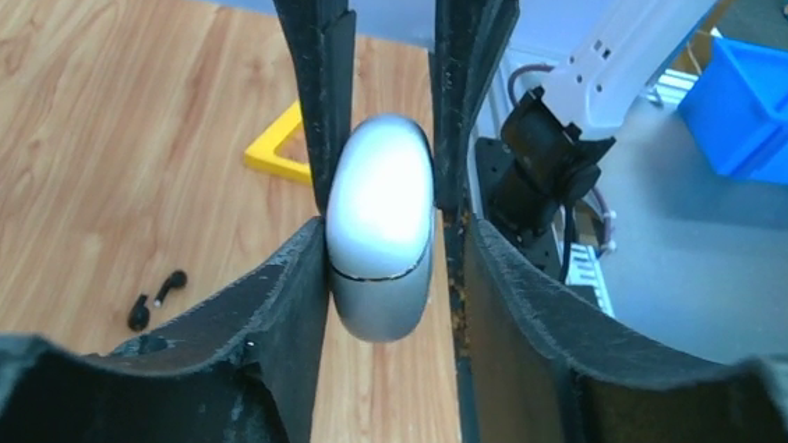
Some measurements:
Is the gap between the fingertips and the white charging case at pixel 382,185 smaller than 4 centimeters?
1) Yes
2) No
1) Yes
